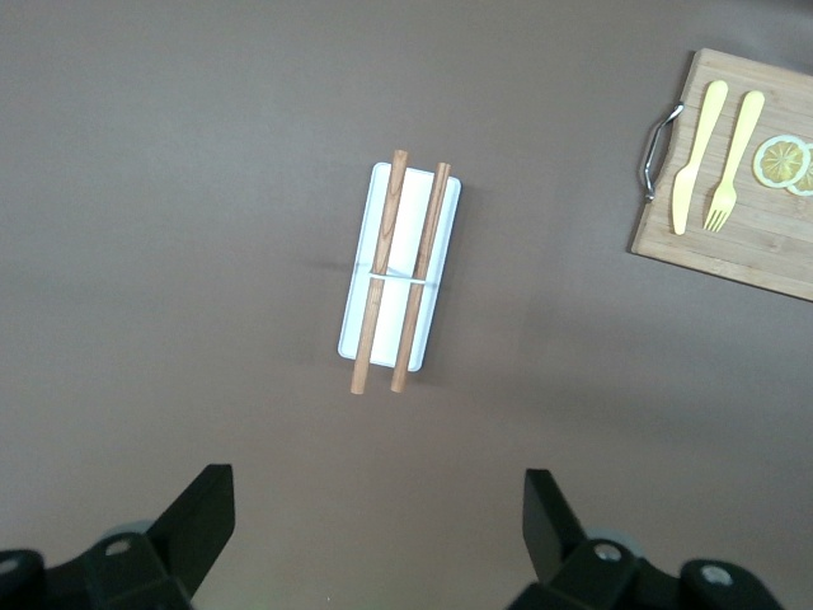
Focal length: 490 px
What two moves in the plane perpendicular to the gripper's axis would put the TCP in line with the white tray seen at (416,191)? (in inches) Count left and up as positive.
[-0.6, 6.3]
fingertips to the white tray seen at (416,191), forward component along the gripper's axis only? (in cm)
40.5
